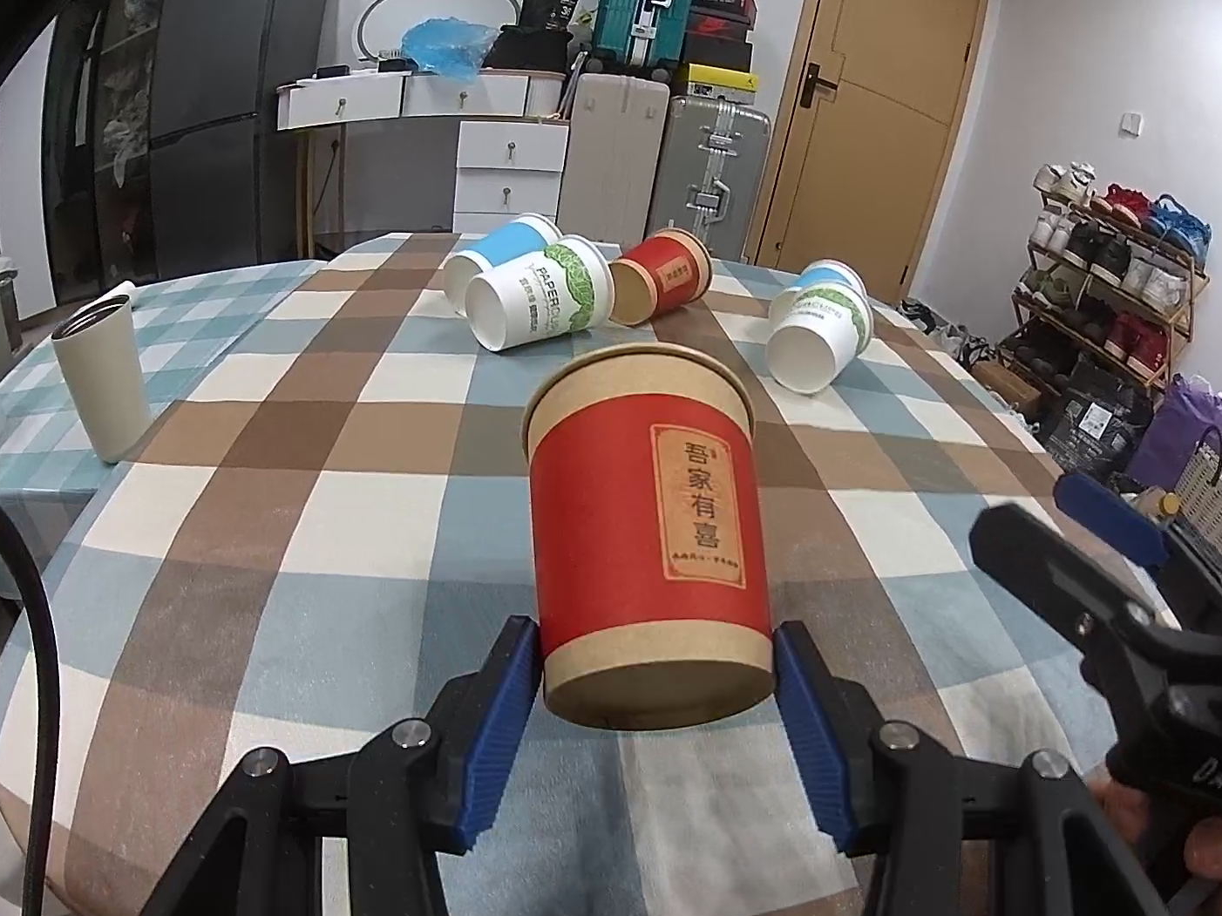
Question: the red paper cup located at (x=648, y=529) broader than 12 centimetres
A. No
B. Yes
Answer: A.

Question: What is the length of the red paper cup located at (x=648, y=529) at its widest or tallest, whichever is longer?
A. 10.7 centimetres
B. 22.2 centimetres
Answer: A.

Question: Find the depth of the red paper cup located at (x=648, y=529).
A. 49.0 centimetres
B. 24.5 centimetres
C. 6.1 centimetres
D. 12.3 centimetres
Answer: D.

Question: What's the straight distance from the red paper cup located at (x=648, y=529) over to the checked tablecloth located at (x=321, y=503)?
A. 9.7 centimetres
B. 76.2 centimetres
C. 19.3 centimetres
D. 38.3 centimetres
Answer: C.

